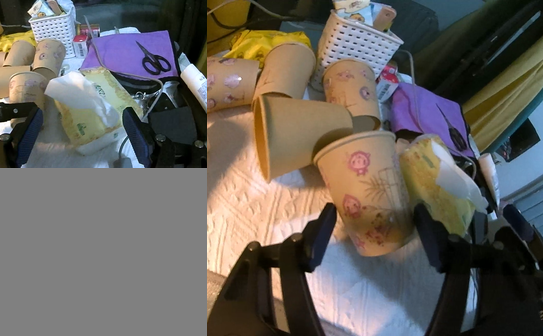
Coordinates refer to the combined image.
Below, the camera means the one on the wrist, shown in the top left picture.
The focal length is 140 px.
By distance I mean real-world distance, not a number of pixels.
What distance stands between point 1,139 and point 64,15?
0.285 m

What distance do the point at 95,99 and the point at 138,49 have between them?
18.6 cm

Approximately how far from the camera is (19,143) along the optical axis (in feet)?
0.221

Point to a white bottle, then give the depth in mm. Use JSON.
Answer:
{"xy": [204, 95], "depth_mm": 177}

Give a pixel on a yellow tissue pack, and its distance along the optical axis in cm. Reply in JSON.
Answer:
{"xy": [91, 104], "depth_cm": 16.8}

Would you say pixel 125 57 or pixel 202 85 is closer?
pixel 202 85

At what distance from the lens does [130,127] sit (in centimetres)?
10.4

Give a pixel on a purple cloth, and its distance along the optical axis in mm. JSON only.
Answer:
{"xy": [130, 52], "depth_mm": 299}

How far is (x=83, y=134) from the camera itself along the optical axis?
153mm

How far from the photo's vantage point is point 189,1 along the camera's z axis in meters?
0.566

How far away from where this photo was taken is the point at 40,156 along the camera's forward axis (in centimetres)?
17.3

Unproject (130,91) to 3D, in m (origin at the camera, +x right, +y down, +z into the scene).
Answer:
(0.048, 0.013, 0.248)

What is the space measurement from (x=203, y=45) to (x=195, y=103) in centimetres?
64.5

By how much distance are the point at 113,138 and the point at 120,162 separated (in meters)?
0.034

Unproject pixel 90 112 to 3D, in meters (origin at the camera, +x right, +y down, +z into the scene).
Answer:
(-0.014, 0.033, 0.164)

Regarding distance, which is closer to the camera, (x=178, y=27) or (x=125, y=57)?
(x=125, y=57)

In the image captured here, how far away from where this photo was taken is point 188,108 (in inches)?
7.53

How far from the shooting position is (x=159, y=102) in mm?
210

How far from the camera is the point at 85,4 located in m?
0.490
